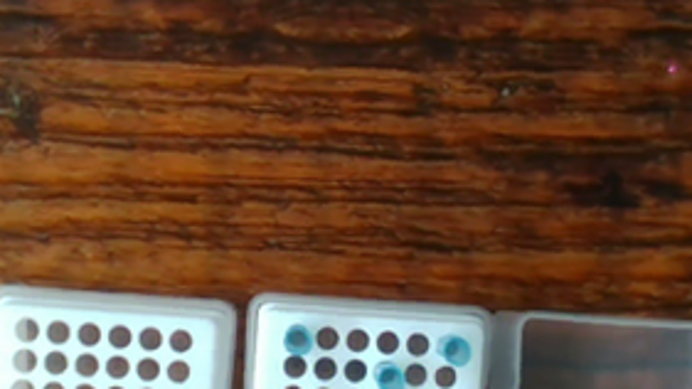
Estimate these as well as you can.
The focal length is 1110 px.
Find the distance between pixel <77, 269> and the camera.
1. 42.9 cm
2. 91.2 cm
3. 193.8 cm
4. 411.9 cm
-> 1
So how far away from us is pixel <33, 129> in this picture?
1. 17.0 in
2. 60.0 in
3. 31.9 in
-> 1
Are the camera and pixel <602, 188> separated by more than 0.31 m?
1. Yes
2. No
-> 1
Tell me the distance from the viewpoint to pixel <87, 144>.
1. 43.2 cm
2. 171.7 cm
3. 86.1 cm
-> 1
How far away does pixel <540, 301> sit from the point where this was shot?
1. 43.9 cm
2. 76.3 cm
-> 1
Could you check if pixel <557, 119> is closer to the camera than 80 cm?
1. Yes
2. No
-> 1
